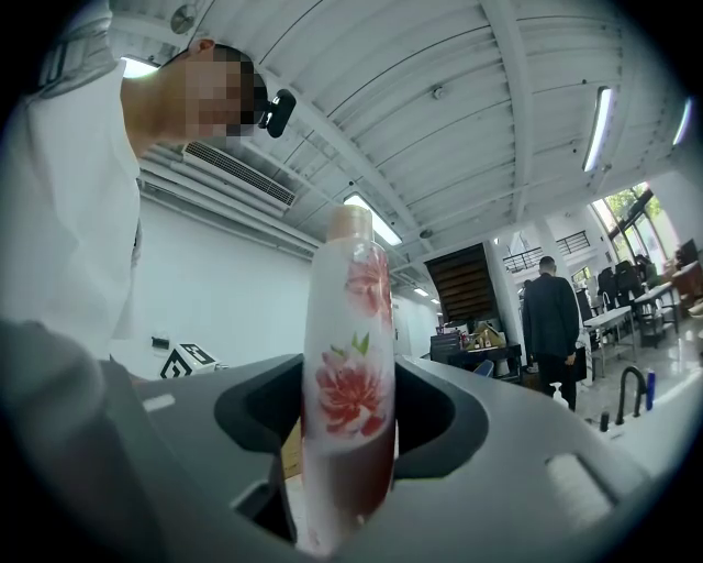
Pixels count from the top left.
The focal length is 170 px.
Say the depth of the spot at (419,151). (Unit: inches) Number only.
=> 55.5
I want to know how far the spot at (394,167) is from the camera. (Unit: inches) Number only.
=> 63.5
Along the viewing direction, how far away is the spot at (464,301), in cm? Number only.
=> 388.5
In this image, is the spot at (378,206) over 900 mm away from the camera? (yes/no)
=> yes
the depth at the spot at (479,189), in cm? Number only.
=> 181.0
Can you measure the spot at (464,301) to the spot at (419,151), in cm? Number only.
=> 389.4
